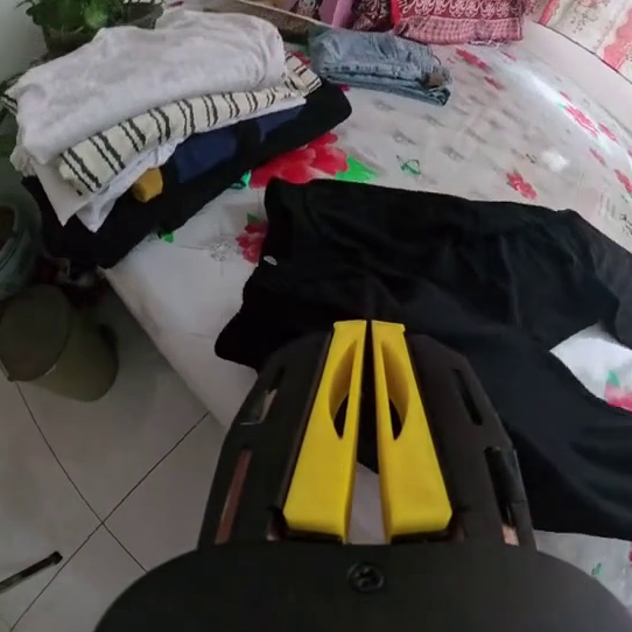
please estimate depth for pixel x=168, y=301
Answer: Maybe 39.8 centimeters.
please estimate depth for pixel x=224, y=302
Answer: Maybe 40.1 centimeters.
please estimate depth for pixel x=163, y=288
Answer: Maybe 40.3 centimeters.
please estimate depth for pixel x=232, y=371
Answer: Maybe 37.0 centimeters.
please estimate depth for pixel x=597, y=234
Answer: Maybe 59.4 centimeters.
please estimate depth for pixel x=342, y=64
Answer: Maybe 64.0 centimeters.
